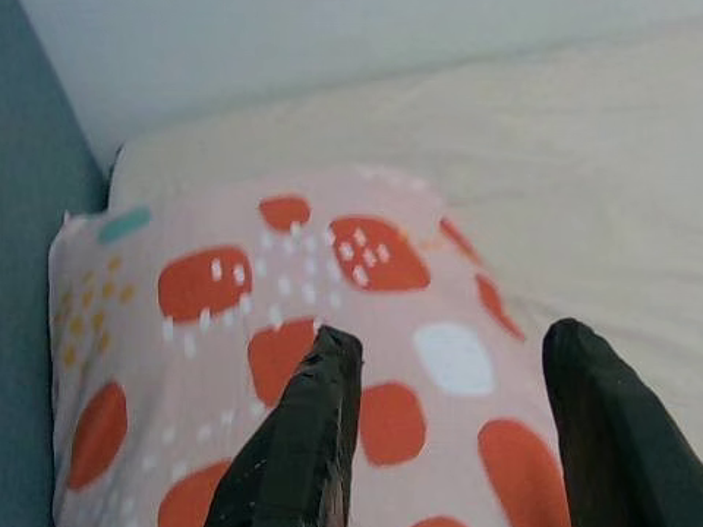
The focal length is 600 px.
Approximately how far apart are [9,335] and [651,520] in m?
0.411

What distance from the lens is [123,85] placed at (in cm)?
81.4

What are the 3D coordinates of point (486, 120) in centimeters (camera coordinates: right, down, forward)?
(18.2, -19.0, 79.8)

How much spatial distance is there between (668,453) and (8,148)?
0.517 metres

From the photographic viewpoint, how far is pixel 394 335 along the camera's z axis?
0.354 m

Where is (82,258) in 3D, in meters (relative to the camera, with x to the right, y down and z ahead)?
(-0.208, -0.003, 0.477)

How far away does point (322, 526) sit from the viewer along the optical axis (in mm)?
67

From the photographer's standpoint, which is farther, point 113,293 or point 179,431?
point 113,293

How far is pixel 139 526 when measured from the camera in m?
0.298

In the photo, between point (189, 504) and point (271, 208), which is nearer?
point (189, 504)

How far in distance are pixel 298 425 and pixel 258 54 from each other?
2.701ft

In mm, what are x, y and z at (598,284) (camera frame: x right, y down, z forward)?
(248, 21, 584)

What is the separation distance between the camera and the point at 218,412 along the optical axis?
0.330m

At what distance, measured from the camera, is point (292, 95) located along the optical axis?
875mm

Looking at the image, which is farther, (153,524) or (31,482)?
(31,482)

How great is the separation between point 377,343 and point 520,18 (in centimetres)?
71.3

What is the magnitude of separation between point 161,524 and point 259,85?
0.678m

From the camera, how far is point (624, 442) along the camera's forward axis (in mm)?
69

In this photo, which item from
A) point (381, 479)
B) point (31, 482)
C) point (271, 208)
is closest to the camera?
point (381, 479)

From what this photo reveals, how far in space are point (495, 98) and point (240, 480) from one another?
32.57 inches

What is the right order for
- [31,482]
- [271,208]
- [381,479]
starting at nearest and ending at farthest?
[381,479]
[31,482]
[271,208]

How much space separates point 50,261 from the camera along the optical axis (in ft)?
1.636

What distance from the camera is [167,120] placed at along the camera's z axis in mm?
856
